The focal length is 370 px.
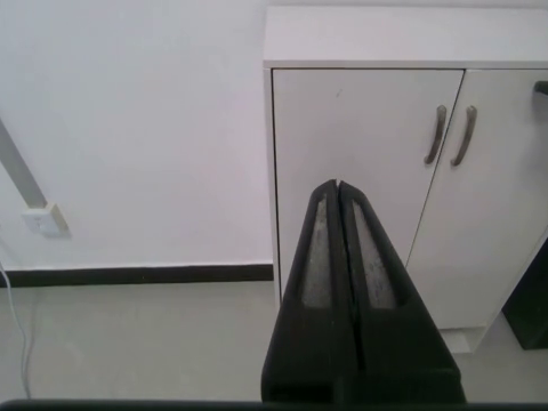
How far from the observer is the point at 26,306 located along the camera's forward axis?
1162 mm

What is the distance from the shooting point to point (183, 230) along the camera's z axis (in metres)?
1.061

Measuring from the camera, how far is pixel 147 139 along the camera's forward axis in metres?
0.872

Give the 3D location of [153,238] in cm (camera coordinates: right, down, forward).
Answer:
(-33.5, 9.2, 108.5)

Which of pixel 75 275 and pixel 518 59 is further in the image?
pixel 75 275

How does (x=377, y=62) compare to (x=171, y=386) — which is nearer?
(x=377, y=62)

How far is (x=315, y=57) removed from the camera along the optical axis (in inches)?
18.12

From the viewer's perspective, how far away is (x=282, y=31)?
1.796 feet

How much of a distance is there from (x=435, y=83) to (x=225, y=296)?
2.897 feet

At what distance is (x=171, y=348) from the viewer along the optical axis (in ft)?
3.433

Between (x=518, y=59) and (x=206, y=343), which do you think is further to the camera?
(x=206, y=343)

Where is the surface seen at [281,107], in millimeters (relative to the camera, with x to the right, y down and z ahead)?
(11, -128, 494)

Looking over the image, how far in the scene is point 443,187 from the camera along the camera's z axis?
59.7cm

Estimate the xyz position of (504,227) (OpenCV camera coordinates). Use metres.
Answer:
(0.429, 0.041, 0.661)

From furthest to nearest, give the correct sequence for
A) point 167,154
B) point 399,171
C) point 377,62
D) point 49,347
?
point 49,347, point 167,154, point 399,171, point 377,62

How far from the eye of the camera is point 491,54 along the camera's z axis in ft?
1.562

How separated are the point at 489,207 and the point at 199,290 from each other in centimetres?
85.7

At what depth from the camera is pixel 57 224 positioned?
3.358 feet

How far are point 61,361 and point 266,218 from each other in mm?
664

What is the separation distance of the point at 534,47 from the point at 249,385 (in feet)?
3.071

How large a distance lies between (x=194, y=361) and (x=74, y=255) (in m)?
0.467

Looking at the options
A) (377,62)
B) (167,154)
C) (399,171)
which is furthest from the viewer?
(167,154)

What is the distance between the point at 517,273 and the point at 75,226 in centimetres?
109.2
